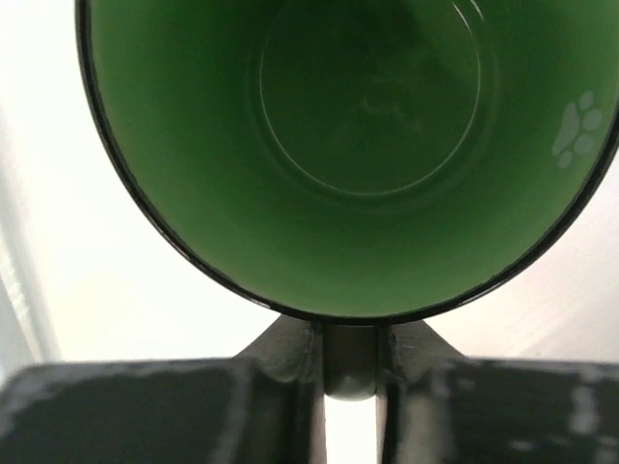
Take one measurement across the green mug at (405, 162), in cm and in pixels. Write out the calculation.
Actual span ~ 9.6 cm
Edge pixels: (113, 162), (608, 162)
Span in the image = 608 - 113 = 495 px
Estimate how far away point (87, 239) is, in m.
0.207
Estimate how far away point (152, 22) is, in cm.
9.3
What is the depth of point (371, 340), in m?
0.086
